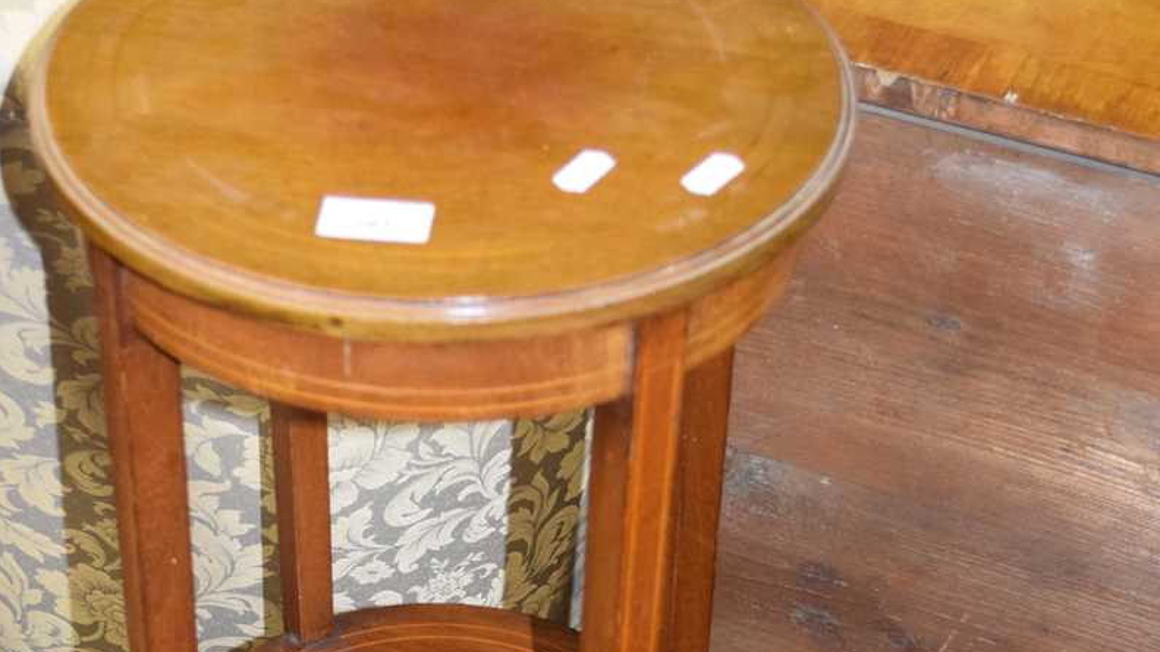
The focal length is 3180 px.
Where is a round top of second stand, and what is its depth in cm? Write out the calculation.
Pixel: (442, 109)
Endpoints: (32, 109), (851, 116)
Size in pixels = sqrt((851 - 32)^2 + (116 - 109)^2) = 819 px
Real size: about 37.6 cm
Depth = focal length * real size / size in pixels = 3180 * 37.6 / 819 = 146.0 cm
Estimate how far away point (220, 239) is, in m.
1.392
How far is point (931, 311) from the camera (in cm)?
199.9
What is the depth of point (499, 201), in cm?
141.5
